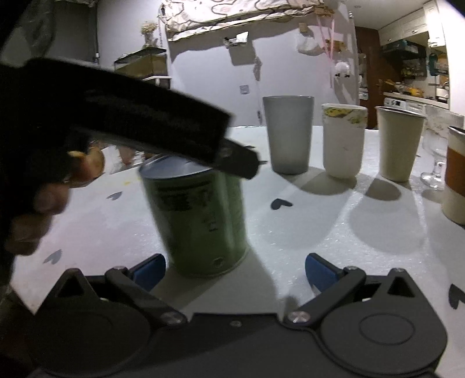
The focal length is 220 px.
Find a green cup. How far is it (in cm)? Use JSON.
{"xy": [200, 221], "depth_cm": 12.9}
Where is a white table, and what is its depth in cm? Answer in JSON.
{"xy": [334, 233], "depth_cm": 18.7}
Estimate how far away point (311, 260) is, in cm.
12.2
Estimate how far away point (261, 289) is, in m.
0.14
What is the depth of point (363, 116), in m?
0.23
